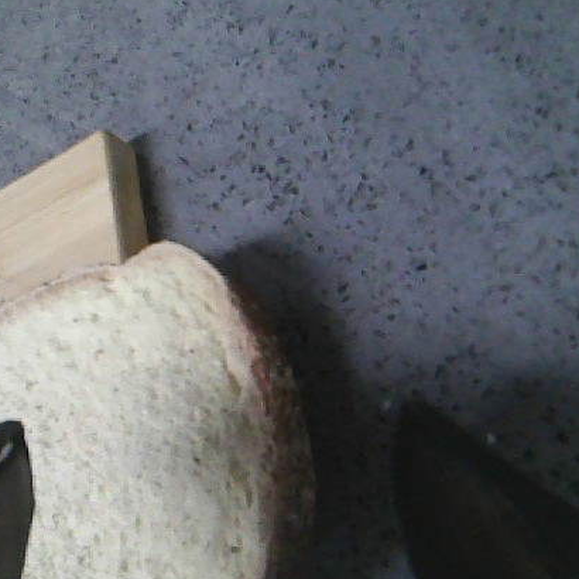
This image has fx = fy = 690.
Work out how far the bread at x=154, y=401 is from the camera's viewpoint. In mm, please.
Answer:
164 mm or so.
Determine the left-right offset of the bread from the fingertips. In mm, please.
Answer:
15 mm left or so.
